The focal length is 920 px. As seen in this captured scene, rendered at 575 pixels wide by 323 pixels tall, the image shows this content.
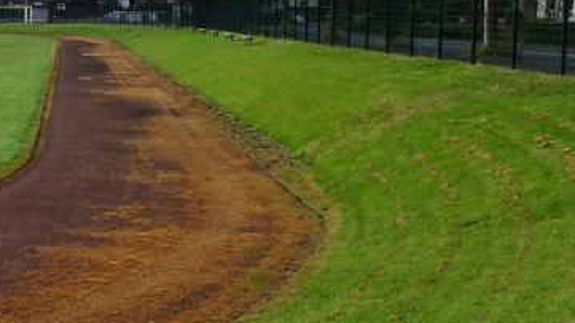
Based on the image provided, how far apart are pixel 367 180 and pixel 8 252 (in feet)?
22.3

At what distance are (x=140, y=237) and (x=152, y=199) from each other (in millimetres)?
2740

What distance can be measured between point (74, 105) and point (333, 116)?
11.0 meters

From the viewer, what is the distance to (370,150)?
18352 millimetres

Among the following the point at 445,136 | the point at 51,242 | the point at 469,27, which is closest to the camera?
the point at 51,242

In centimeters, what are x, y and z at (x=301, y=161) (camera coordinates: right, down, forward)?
(28, -1, 2002)

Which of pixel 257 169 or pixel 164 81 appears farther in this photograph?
pixel 164 81

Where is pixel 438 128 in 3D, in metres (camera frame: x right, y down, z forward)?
(2.78, -0.65, 17.86)

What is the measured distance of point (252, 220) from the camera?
14.8 metres

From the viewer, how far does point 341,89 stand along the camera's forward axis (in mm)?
24606

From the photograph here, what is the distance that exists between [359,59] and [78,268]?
18.3 metres

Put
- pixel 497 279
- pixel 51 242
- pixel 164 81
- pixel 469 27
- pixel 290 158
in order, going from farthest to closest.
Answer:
pixel 164 81, pixel 469 27, pixel 290 158, pixel 51 242, pixel 497 279

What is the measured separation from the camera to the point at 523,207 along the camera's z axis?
12.5 m

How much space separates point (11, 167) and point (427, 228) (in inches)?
356

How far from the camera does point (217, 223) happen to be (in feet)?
47.5

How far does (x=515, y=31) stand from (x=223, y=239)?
10.9 m

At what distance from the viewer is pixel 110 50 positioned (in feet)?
226

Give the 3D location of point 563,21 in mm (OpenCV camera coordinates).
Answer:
(5589, -2910, 19793)

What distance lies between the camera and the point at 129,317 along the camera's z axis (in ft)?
32.2

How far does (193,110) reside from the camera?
98.8ft

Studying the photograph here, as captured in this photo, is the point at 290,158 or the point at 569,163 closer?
the point at 569,163

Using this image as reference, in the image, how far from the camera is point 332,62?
29.6 meters

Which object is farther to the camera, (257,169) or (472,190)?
(257,169)
